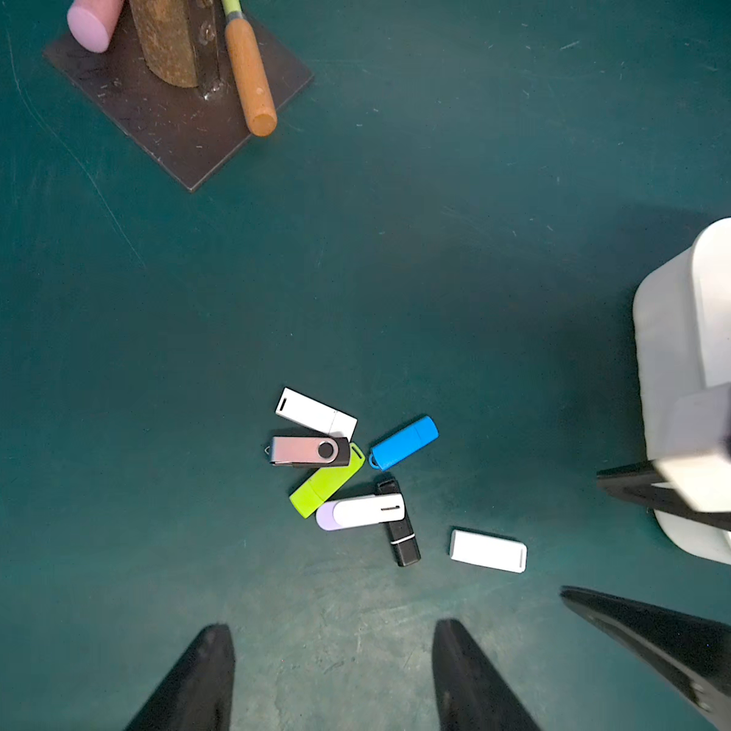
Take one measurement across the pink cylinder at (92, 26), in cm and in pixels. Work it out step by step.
Real size ≈ 2.9 cm
Edges: (69, 26), (115, 26)
Size in pixels = 115 - 69 = 46 px
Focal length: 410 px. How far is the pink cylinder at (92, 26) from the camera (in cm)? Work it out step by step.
Distance from the camera = focal length * real size / size in pixels = 410 * 2.9 / 46 = 25.8 cm
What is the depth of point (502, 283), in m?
0.332
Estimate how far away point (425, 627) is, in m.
0.282
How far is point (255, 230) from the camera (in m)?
0.304
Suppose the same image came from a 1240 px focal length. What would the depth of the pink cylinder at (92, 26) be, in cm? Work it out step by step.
Distance from the camera = focal length * real size / size in pixels = 1240 * 2.9 / 46 = 78.2 cm
